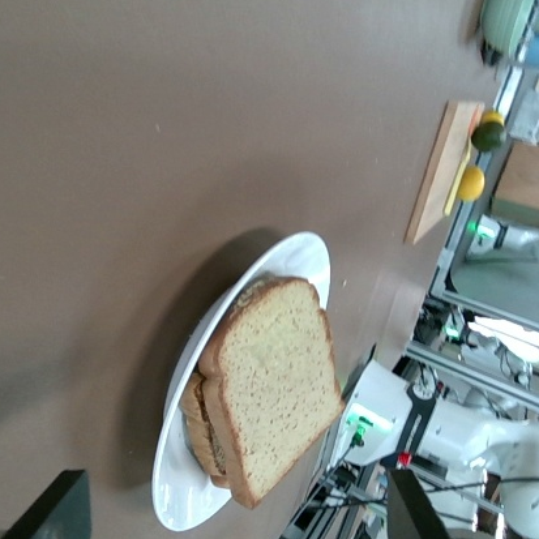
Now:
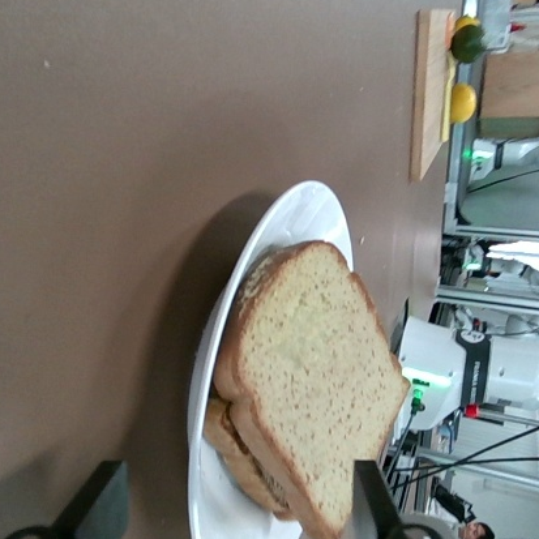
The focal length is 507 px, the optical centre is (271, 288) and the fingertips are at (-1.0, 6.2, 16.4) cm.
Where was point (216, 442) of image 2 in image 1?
[186, 405]
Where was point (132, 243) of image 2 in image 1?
[173, 246]
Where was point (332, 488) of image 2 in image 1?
[261, 465]
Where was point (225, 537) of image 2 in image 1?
[173, 480]
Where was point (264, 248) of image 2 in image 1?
[262, 272]
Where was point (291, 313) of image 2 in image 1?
[267, 326]
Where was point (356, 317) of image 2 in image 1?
[315, 343]
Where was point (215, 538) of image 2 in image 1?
[167, 478]
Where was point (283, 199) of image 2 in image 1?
[287, 240]
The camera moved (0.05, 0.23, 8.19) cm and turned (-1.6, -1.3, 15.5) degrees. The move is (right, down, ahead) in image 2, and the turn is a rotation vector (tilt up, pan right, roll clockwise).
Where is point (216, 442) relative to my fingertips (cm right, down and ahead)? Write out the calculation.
Match in image 1: (186, 405)
Lens distortion: small
With the camera's turn undone = (186, 405) rotated by (1.6, 1.3, -15.5) degrees = (230, 407)
Disparity in y = 407 − 442 = -35 px
Pixels from centre = 407 − 288 = 119 px
Depth = (focal length × move down − pixels from centre × move ahead) ÷ disparity = (507 × 0.23 − 119 × 8.19) ÷ (-35) = (116.61 − 974.61) ÷ (-35) = -858 ÷ (-35) = 24.5 cm
Right of the camera = (x − centre x) × depth ÷ focal length = (216 − 271) × 24.5 ÷ 507 = -2.7 cm
Down from the camera = (y − centre y) × depth ÷ focal length = (442 − 288) × 24.5 ÷ 507 = 7.4 cm
From the fingertips = (right, down, depth) − fingertips = (-2.7, 7.4, 24.5) − (-1.0, 6.2, 16.4) = (-1.7, 1.2, 8.1) cm
Would closing now pinch that exact spot? no
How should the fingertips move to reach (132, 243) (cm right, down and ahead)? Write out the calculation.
Match in image 1: (173, 246)
Lens distortion: small
With the camera's turn undone = (173, 246) rotated by (1.6, 1.3, -15.5) degrees = (175, 258)
Disparity in x = 175 − 132 = 43 px
Pixels from centre = 175 − 271 = -96 px
Depth = (focal length × move right − pixels from centre × move ahead) ÷ disparity = (507 × 0.05 − (-96) × 8.19) ÷ 43 = (25.35 − (-786.24)) ÷ 43 = 811.59 ÷ 43 = 18.9 cm
Right of the camera = (x − centre x) × depth ÷ focal length = (132 − 271) × 18.9 ÷ 507 = -5.2 cm
Down from the camera = (y − centre y) × depth ÷ focal length = (243 − 288) × 18.9 ÷ 507 = -1.7 cm
From the fingertips = (right, down, depth) − fingertips = (-5.2, -1.7, 18.9) − (-1.0, 6.2, 16.4) = (-4.2, -7.9, 2.5) cm
Would closing now pinch that exact spot? no
